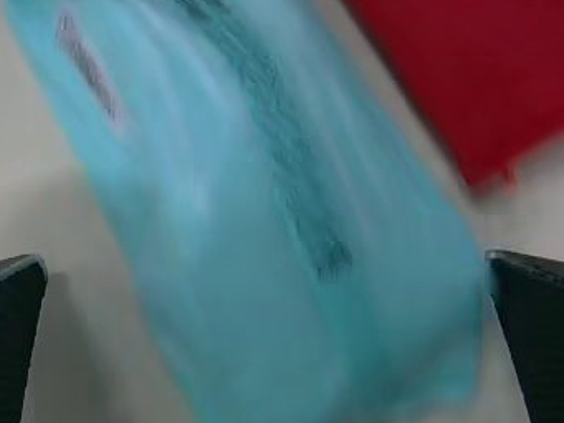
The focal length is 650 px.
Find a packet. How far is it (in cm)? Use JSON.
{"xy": [243, 223], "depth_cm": 8.9}
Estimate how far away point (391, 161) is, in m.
0.10
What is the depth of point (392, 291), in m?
0.09
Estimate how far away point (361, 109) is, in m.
0.10
